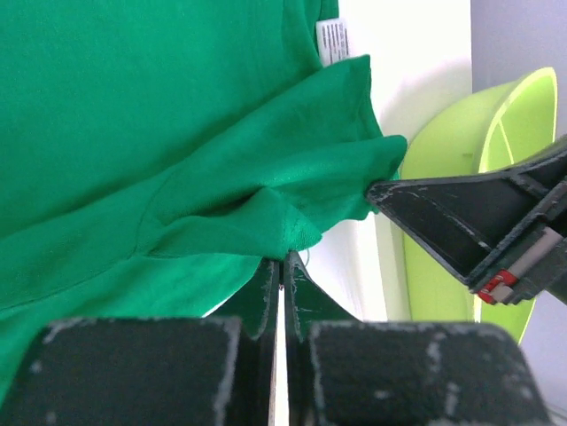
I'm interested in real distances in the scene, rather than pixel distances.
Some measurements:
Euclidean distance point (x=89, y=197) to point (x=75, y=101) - 1.4 inches.
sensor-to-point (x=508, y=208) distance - 7.4 inches.
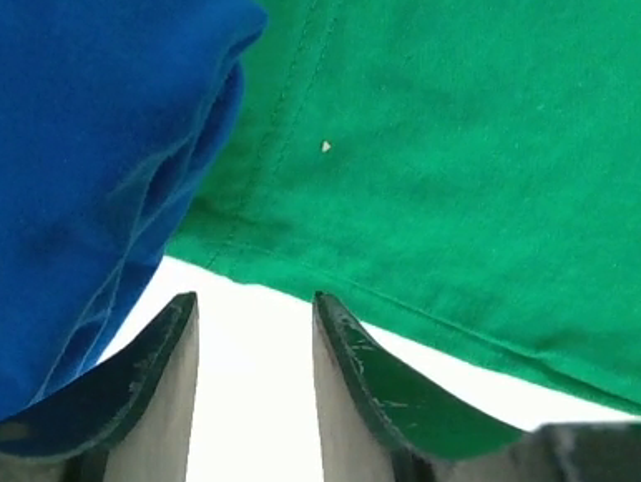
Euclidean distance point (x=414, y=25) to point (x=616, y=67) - 2.0 inches.
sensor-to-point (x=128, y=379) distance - 3.6 inches.
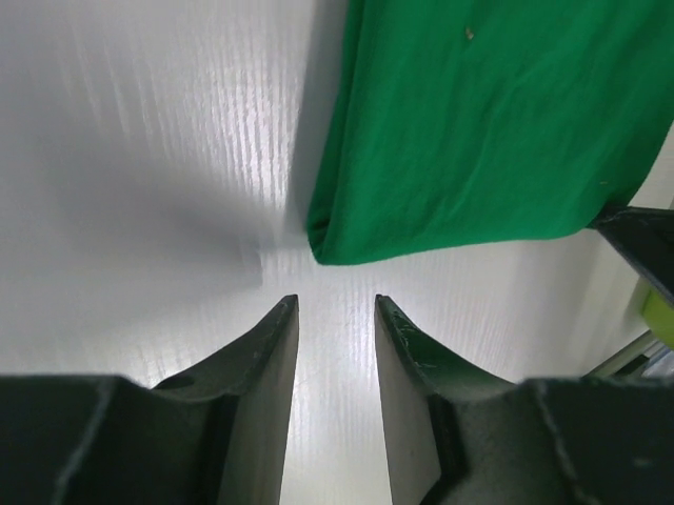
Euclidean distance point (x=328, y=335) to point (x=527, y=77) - 5.6 inches.
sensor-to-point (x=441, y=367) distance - 3.2 inches.
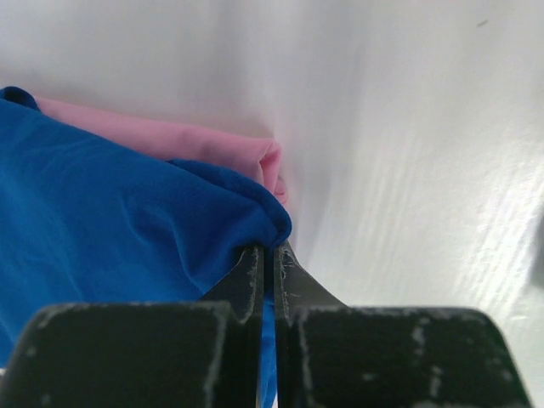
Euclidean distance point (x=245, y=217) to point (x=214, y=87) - 3.0 inches.
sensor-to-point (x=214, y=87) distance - 6.7 inches.
